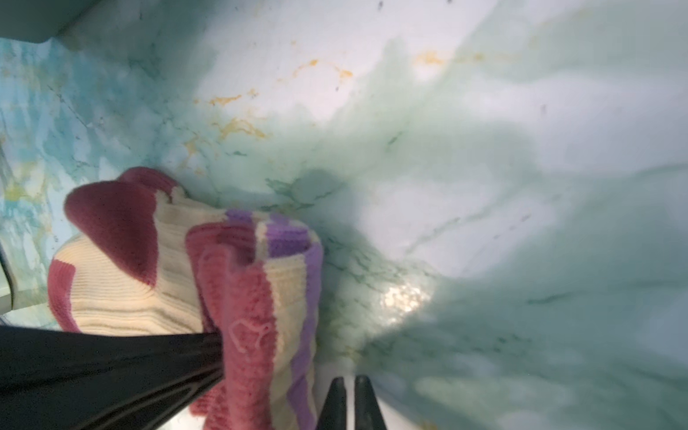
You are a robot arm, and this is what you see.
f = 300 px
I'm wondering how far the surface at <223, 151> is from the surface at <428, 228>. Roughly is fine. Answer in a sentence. Measured point to point, the surface at <428, 228> and the surface at <223, 151> are 9 cm apart.
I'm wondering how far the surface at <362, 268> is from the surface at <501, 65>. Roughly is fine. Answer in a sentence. Measured point to point, the surface at <501, 65> and the surface at <362, 268> are 6 cm apart.
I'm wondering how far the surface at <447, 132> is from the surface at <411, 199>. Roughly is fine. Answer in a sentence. Measured point to point, the surface at <411, 199> and the surface at <447, 132> are 2 cm apart.
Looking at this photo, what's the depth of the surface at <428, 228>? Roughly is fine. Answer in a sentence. The surface at <428, 228> sits 8 cm from the camera.
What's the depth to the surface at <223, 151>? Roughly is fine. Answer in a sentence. The range from the camera to the surface at <223, 151> is 12 cm.
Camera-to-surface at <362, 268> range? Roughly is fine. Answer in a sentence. The camera's distance to the surface at <362, 268> comes out to 9 cm.
